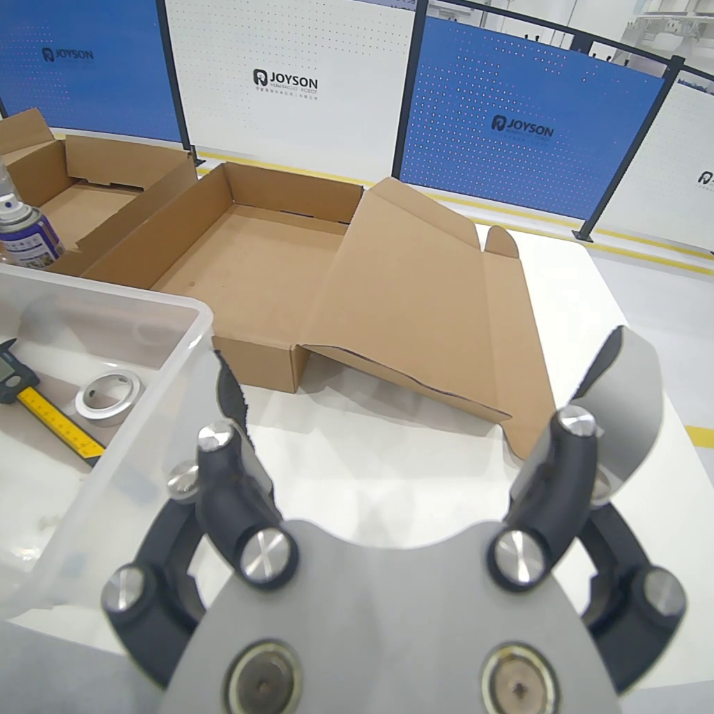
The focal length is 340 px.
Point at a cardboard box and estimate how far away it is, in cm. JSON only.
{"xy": [398, 295], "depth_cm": 36.0}
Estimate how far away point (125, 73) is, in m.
2.01
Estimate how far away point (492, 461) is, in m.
0.30
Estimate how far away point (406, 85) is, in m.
1.97
